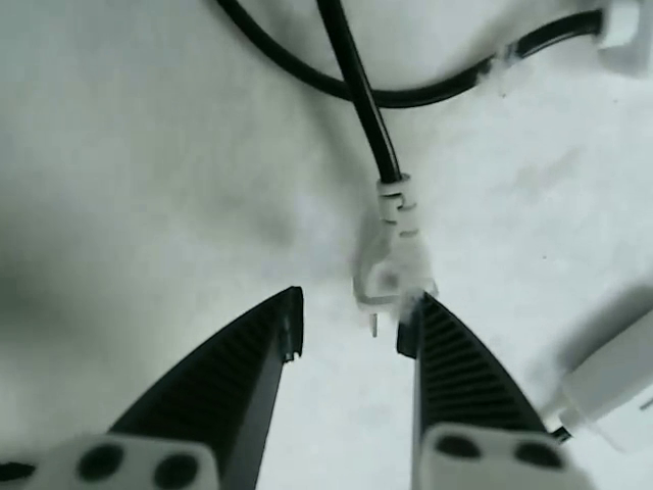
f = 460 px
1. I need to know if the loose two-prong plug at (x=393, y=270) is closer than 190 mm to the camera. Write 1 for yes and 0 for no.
1
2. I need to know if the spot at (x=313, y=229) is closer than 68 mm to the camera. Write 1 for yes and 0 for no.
0
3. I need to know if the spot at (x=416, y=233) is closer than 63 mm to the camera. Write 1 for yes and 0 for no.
0
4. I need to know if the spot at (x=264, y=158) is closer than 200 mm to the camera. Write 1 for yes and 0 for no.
1
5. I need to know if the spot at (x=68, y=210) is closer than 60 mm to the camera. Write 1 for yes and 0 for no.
0
